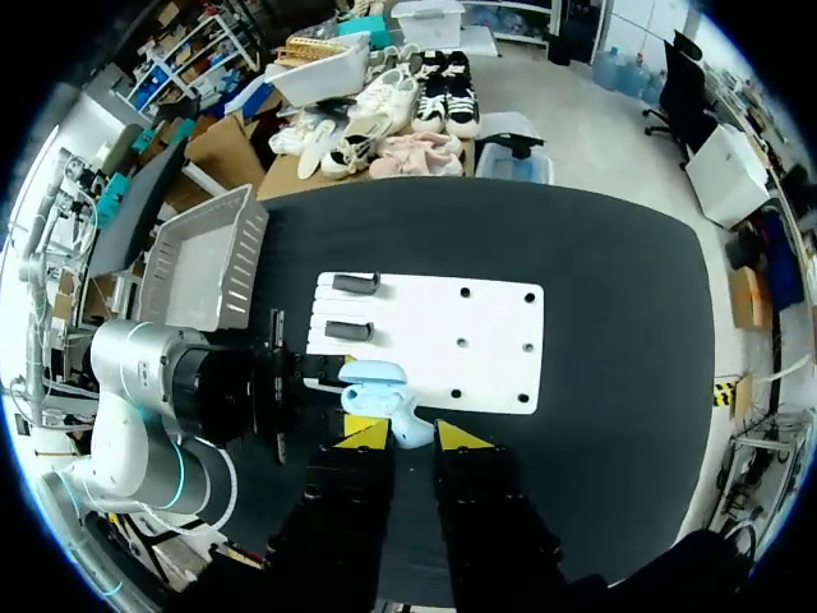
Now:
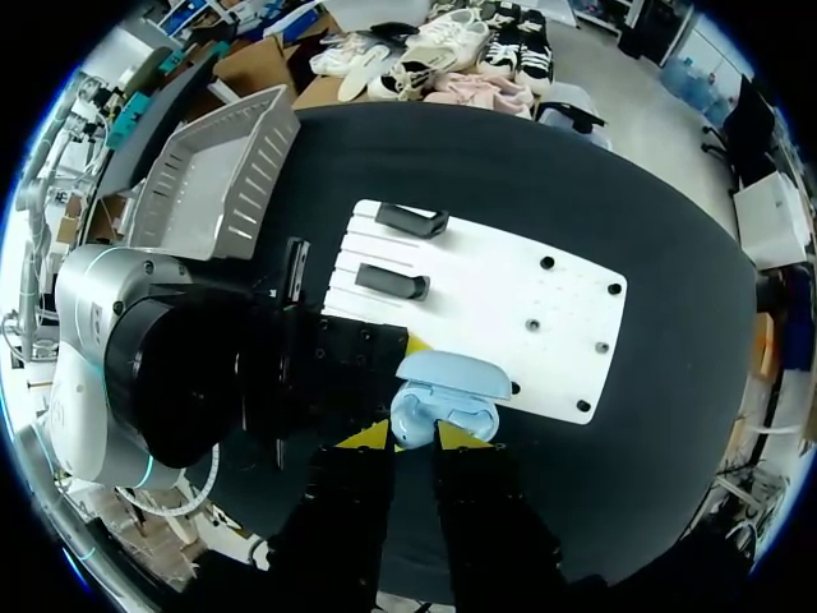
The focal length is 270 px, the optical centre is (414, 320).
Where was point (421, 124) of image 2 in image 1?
[361, 203]
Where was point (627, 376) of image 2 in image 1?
[562, 366]
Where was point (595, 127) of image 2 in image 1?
[534, 148]
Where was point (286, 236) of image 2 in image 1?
[269, 308]
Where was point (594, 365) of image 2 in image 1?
[523, 363]
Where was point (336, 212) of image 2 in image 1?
[305, 285]
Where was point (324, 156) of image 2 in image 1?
[291, 240]
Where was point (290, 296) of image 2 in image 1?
[277, 344]
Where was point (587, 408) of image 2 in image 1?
[526, 398]
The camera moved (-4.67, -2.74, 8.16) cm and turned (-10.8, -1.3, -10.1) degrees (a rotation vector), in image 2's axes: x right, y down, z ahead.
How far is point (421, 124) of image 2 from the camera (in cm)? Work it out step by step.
Same point in image 1: (361, 203)
Lens distortion: too large to triangulate
Depth by eye ≈ 26.2 cm
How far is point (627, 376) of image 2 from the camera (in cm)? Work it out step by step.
Same point in image 1: (562, 366)
Lens distortion: too large to triangulate
Depth by eye ≈ 22.1 cm
